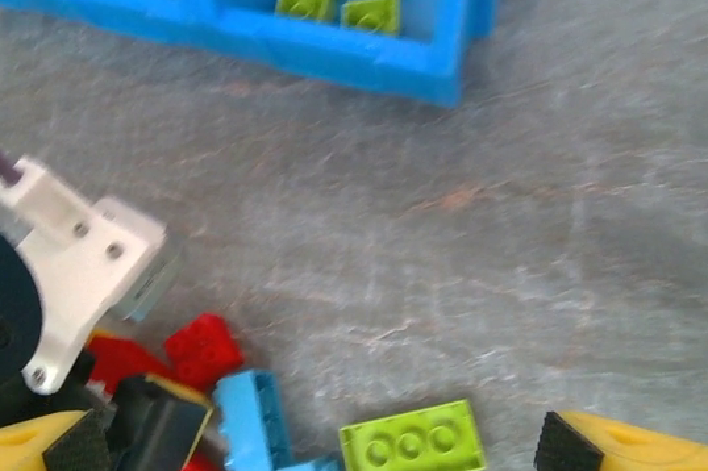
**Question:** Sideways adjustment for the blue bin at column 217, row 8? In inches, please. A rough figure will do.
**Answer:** Around 2 inches to the left.

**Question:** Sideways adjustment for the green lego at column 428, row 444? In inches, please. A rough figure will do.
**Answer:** Around 2 inches to the right.

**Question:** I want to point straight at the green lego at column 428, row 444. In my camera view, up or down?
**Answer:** Shift down, then it points at the green lego at column 428, row 444.

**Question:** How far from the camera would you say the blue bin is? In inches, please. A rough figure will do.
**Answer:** Looks like 11 inches.

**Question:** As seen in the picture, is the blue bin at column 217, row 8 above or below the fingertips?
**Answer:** The blue bin at column 217, row 8 appears above the fingertips in the picture.

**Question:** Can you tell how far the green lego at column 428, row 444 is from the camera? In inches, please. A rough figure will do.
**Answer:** It's 10 inches away.

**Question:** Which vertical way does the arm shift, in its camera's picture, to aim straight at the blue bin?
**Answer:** Up, toward the blue bin.

